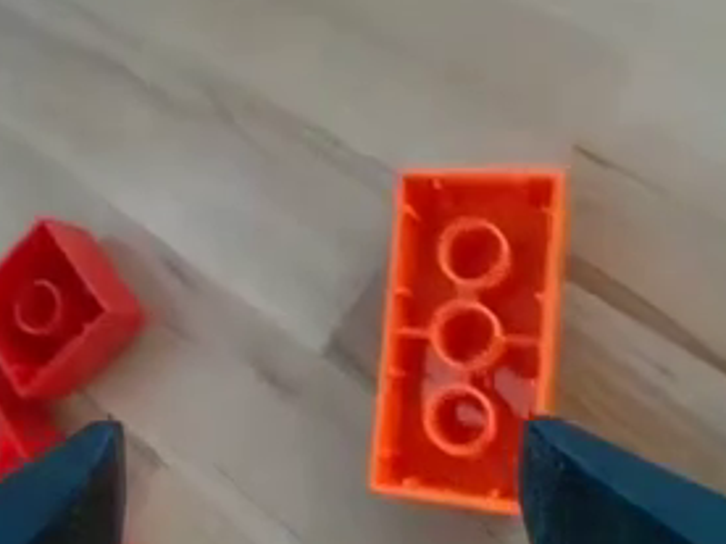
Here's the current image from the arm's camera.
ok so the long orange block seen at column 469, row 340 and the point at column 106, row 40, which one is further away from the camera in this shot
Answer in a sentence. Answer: That would be the point at column 106, row 40.
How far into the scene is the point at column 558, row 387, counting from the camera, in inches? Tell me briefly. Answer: Somewhere near 7.2 in.
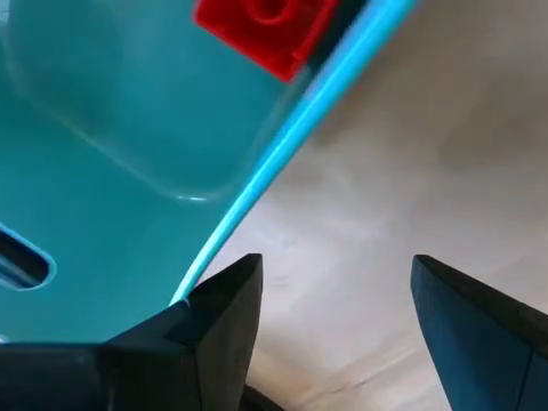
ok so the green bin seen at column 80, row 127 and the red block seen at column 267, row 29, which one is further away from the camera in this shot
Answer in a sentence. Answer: That would be the green bin.
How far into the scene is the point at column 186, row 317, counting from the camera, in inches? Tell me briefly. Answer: Somewhere near 2.7 in.
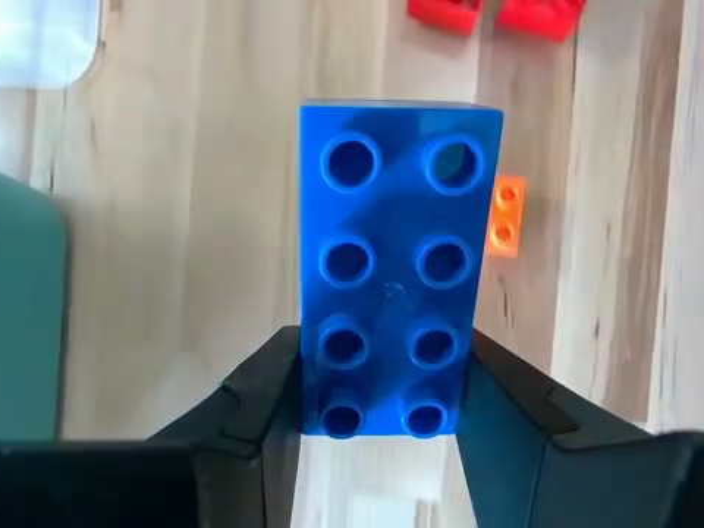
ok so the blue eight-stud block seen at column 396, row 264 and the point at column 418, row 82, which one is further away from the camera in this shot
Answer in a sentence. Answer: That would be the point at column 418, row 82.
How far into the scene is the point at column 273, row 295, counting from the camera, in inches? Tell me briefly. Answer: Somewhere near 9.0 in.
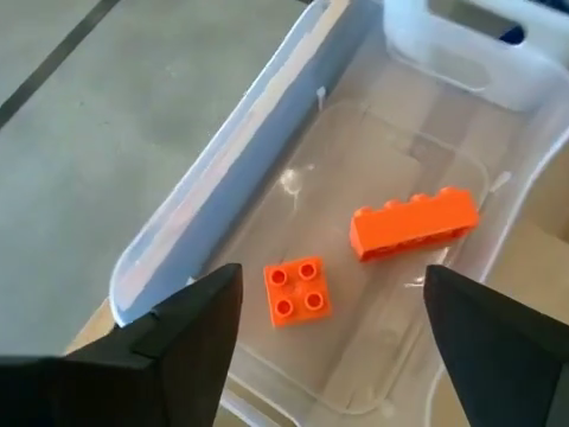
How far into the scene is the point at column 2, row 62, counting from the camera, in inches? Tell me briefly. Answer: Somewhere near 61.2 in.
